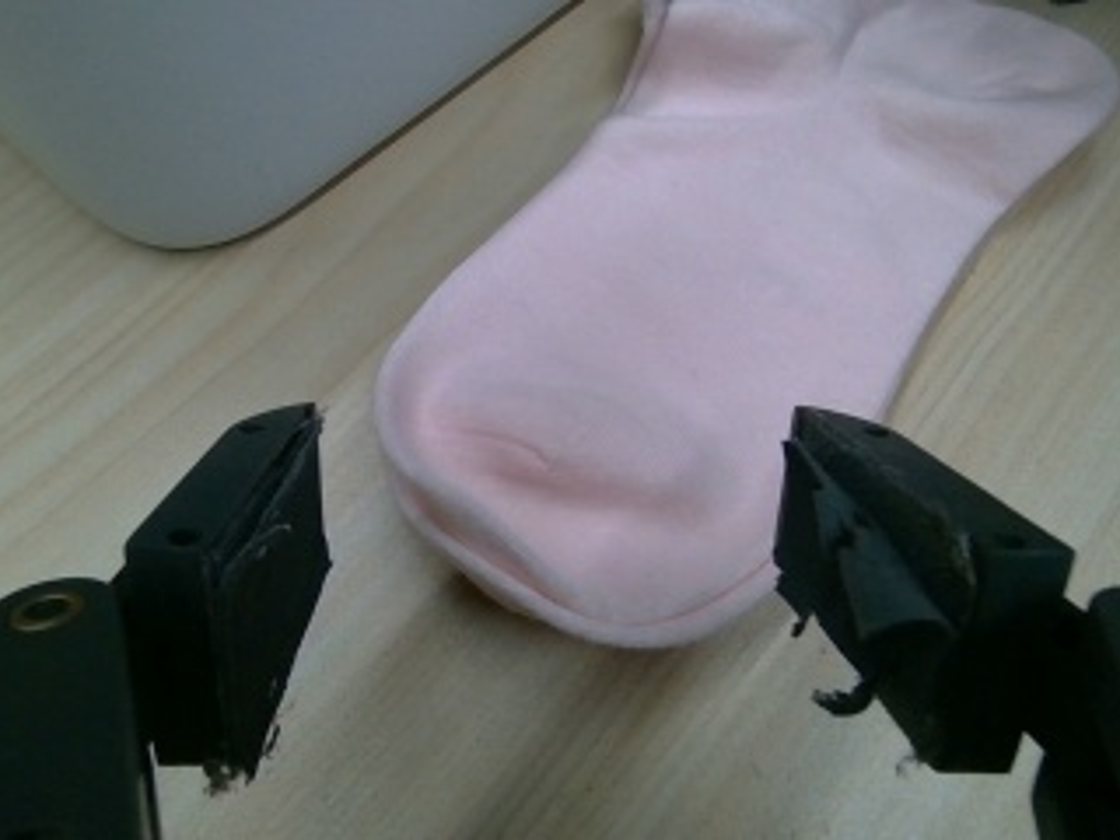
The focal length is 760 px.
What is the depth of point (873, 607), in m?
0.073
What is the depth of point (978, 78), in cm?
16.8
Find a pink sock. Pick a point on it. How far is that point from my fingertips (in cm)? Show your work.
Where the fingertips would meet: at (555, 463), depth ≈ 11.2 cm
Pink sock: at (705, 288), depth ≈ 13.9 cm
Ahead = object depth − fingertip depth = 13.9 − 11.2 = 2.7 cm
Right of the fingertips ≈ 3.0 cm
Down from the fingertips ≈ -3.0 cm
Total distance = √(ahead² + right² + down²) = √(2.7² + 3.0² + (-3.0)²) = 5.0 cm
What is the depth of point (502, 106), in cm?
18.0
